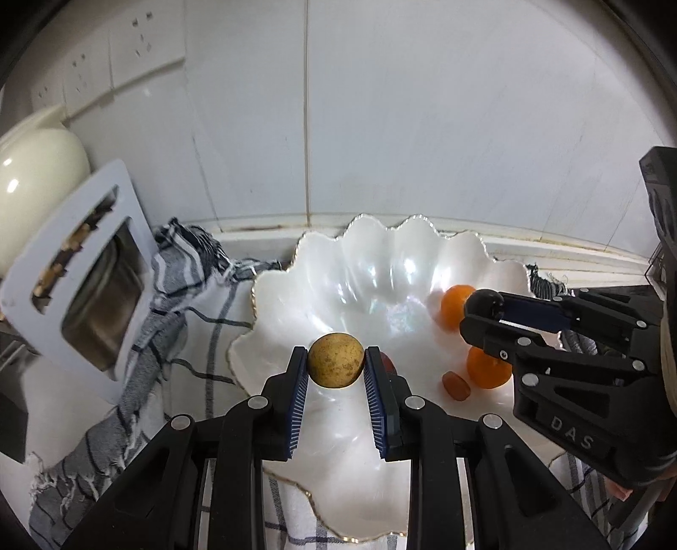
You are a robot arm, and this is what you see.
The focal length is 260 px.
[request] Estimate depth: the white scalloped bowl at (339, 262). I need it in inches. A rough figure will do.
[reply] The white scalloped bowl at (339, 262) sits about 9 in away.
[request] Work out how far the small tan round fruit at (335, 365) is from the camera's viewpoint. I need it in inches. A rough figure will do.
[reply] Its depth is about 4 in.
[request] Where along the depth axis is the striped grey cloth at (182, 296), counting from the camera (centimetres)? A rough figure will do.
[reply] The striped grey cloth at (182, 296) sits about 23 cm away.
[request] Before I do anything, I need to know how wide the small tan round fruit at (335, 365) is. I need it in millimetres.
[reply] Around 25 mm, I'd say.
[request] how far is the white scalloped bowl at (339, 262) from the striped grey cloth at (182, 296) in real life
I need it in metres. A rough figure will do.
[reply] They're about 0.16 m apart.
